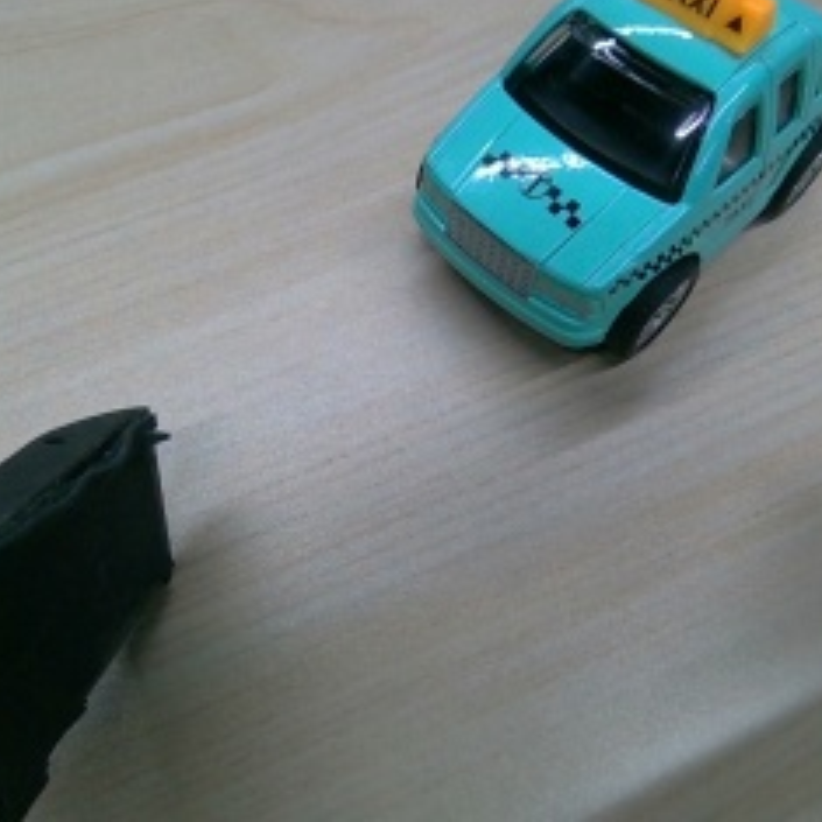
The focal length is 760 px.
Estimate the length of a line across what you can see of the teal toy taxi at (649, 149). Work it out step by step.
Real span ≈ 4.3 cm
Edge pixels: (533, 33), (736, 236)
Span in the image = √((736 − 533)² + (236 − 33)²) = 287 px
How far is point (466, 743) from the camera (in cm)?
9.3
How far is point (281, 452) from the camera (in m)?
0.11
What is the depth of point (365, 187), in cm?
12.9
